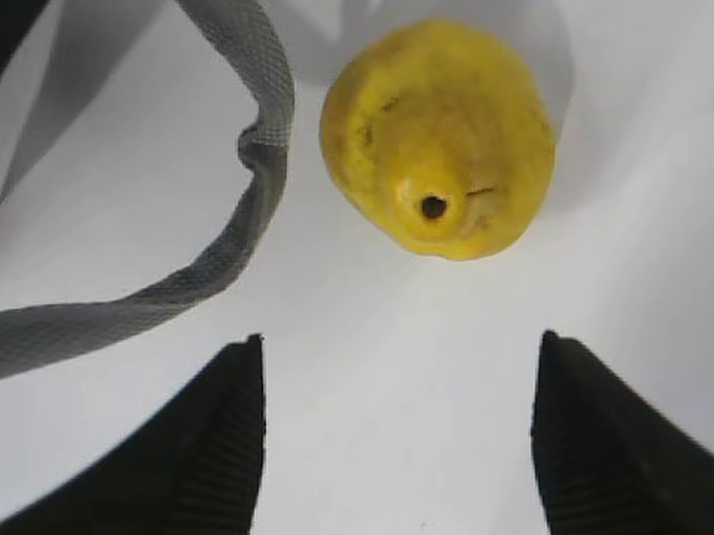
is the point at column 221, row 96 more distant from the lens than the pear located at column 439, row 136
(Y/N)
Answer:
Y.
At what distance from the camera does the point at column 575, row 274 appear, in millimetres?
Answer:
253
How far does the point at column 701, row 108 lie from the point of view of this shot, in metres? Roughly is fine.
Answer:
0.24
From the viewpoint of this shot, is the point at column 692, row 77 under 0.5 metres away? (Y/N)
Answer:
Y.
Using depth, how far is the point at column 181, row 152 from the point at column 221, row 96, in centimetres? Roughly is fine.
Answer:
3
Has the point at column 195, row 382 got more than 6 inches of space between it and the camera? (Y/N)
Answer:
N.
